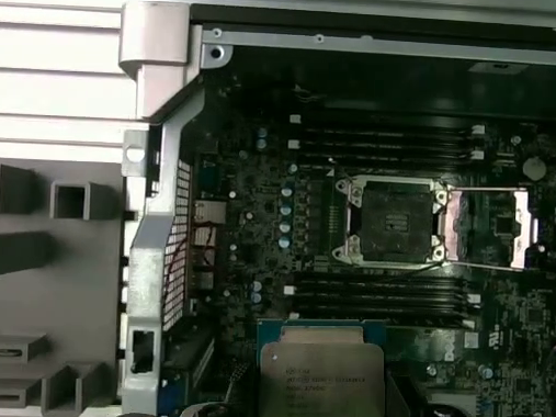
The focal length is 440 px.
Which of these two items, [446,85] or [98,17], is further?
[98,17]

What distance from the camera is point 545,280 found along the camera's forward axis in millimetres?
355

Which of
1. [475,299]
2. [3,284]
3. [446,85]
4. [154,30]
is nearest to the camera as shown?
[154,30]

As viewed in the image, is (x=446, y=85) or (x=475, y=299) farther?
(x=475, y=299)

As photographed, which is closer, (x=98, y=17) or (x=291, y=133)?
(x=291, y=133)

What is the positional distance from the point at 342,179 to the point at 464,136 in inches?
4.20

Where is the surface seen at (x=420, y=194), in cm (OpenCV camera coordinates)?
(11.8, -1.1, 35.4)

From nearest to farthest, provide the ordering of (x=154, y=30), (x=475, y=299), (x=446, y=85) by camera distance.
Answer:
(x=154, y=30), (x=446, y=85), (x=475, y=299)

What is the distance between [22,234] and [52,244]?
3.1 cm

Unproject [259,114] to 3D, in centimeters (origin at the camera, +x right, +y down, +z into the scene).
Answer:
(-1.5, -7.8, 36.1)

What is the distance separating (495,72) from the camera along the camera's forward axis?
0.256 meters

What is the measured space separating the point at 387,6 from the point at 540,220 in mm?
227

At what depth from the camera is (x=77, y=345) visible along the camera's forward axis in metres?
0.373

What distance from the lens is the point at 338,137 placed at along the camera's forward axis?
1.173 ft

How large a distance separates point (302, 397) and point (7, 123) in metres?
0.366

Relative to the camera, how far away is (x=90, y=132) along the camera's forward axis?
0.382 meters

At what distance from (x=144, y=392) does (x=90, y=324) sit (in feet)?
0.630

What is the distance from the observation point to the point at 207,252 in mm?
343

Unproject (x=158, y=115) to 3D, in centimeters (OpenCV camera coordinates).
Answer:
(-5.9, -4.6, 21.8)

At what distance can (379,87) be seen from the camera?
0.944ft

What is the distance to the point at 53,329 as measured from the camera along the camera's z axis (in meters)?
0.373

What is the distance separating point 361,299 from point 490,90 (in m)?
0.184

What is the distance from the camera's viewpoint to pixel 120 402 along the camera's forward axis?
1.232 feet
